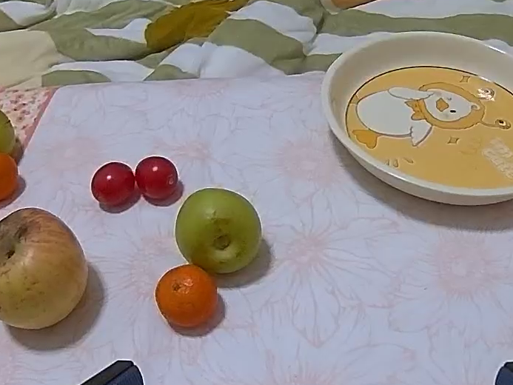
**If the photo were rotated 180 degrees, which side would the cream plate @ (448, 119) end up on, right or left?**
Left

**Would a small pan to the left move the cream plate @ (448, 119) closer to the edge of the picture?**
Yes

